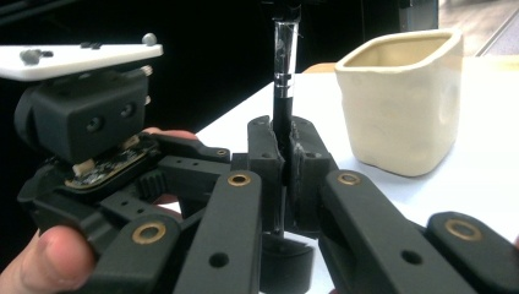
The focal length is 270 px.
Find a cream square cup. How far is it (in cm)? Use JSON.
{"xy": [399, 74], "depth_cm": 18.8}
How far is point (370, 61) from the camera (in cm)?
26.4
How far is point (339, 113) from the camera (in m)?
0.383
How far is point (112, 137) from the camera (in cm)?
14.5
